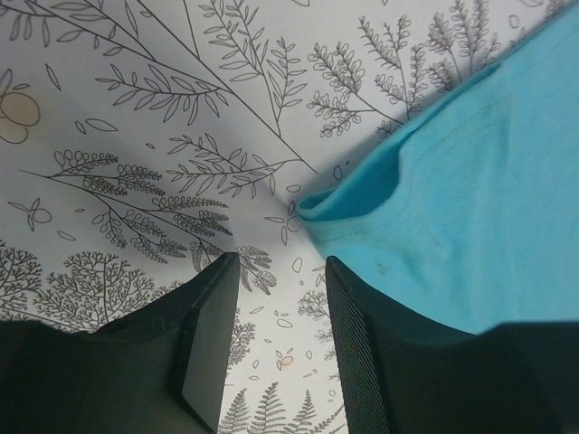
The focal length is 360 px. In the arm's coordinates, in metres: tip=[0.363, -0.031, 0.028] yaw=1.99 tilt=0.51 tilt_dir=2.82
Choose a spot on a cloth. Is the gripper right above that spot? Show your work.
Cloth: at (471, 226)
Where the gripper would land: (268, 245)
Gap right in the picture ≈ 0.111 m
Gap up in the picture ≈ -0.007 m, ignoring height (the point only appears above the landing spot because of the viewpoint)
Picture right, in the arm's axes = (cos(yaw), sin(yaw)) = (cos(1.99), sin(1.99)) = (-0.407, 0.913)
Picture up, in the arm's axes = (-sin(yaw), cos(yaw)) = (-0.913, -0.407)
Move = gap right × picture right + gap up × picture up = 0.111 × (-0.407, 0.913) + (-0.007) × (-0.913, -0.407) = (-0.039, 0.104) m
New position = tip + move = (0.363, -0.031) + (-0.039, 0.104) = (0.324, 0.073) m
Length of the move = √((-0.039)² + 0.104²) = 0.111 m
Lined up (within 0.02 m)? 0.111 ≥ 0.02, so no
